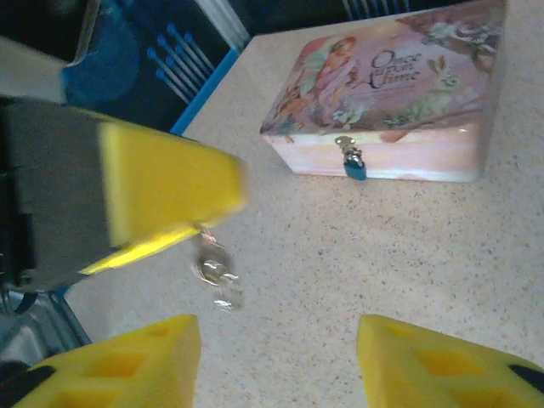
distance from camera to the speckled beige table near <408, 255>? (in m)

0.335 meters

depth check: the key near <212, 268> vs the tiny blue padlock near <354, 166>, which is farther

the tiny blue padlock

How far is the spot at <342, 56> from me, looking through this camera? (in m)

0.417 meters

What is the distance between the pink picture tin near <399, 76> and the spot at <342, 56>, measured point to point? (in m)

0.099 meters

From this vantage point, how far off is the pink picture tin near <399, 76>? (in m)

0.347 meters

Distance from camera: which is greater, the spot at <217, 38> or the spot at <299, 394>?

the spot at <217, 38>

need distance the spot at <299, 394> to the tiny blue padlock near <354, 166>
(in m)

0.247 meters

